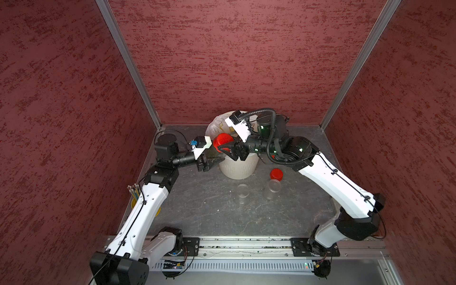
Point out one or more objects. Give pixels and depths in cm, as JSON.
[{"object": "aluminium mounting rail", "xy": [211, 247], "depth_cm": 76.7}]
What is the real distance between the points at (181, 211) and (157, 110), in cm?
69.4
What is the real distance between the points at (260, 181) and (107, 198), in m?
0.744
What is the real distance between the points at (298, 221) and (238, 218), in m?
0.292
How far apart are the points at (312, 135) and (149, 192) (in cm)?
106.1
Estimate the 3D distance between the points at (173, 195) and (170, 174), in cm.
44.4
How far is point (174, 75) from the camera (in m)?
0.973
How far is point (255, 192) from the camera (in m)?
0.924
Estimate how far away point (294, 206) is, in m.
0.877
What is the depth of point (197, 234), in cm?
79.2
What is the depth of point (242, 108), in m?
1.147
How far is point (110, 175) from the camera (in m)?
0.784
